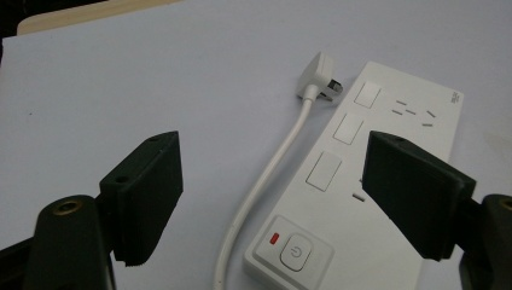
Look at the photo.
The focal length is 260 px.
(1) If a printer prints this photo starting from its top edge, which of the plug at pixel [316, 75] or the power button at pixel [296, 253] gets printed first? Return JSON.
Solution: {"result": "the plug"}
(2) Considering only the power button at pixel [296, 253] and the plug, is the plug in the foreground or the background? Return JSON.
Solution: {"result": "the background"}
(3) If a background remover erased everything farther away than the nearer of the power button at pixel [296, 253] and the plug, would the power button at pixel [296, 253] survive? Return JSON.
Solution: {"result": "yes"}
